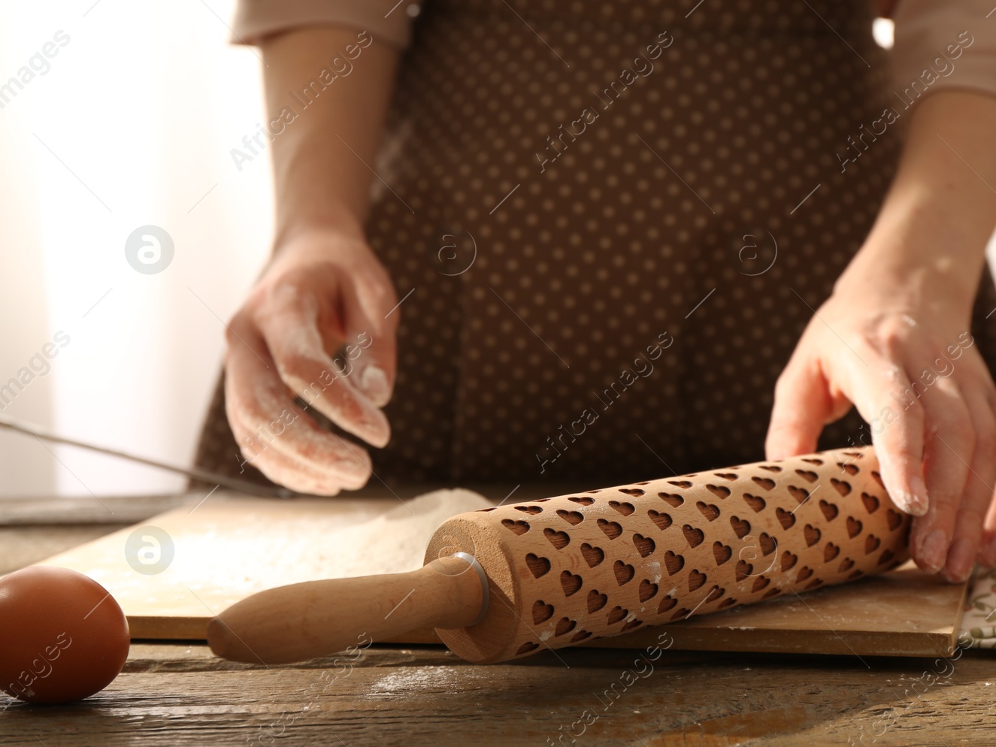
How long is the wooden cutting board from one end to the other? I'd guess 17.3 inches.
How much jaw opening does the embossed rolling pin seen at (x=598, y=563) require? Around 2.3 inches across.
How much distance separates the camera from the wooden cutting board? The camera is 31.2 inches from the wooden cutting board.
